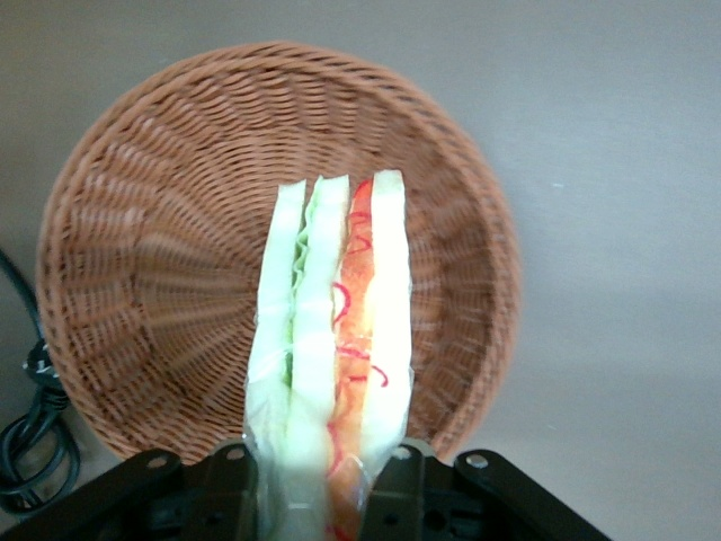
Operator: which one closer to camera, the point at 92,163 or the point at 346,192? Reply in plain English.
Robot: The point at 346,192 is closer.
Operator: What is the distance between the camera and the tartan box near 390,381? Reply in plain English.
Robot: I can't tell, because I don't see any tartan box.
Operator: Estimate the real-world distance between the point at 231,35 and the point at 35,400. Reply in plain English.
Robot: About 0.297 m apart.
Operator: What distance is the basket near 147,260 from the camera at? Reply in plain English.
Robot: Depth: 0.302 m.
